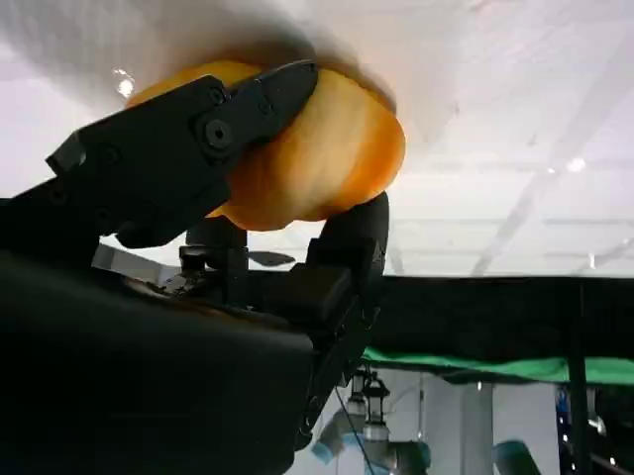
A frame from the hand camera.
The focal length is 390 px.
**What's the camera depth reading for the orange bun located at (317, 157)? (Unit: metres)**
0.126 m

